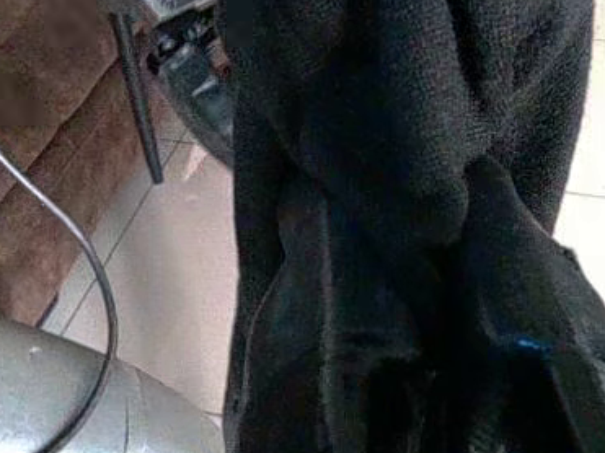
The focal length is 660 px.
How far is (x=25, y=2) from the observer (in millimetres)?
927

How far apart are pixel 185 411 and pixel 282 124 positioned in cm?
33.1

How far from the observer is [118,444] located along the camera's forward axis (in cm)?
32.4

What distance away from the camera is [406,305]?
0.065 meters

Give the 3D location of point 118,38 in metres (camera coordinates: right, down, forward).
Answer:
(-0.279, -0.286, 0.997)

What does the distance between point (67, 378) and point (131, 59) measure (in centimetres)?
79.4

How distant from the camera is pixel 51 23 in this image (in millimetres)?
929

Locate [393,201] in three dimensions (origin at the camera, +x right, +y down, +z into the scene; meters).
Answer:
(0.009, -0.003, 0.067)

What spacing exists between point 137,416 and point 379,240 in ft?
0.989

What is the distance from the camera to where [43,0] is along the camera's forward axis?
3.025ft

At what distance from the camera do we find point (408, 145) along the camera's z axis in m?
0.066

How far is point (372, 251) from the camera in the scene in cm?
6.7

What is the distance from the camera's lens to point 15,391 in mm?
287

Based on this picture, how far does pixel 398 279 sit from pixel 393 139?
1.4 cm

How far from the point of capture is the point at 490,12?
6.4 cm

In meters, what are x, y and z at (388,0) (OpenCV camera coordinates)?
(0.008, -0.022, 0.063)
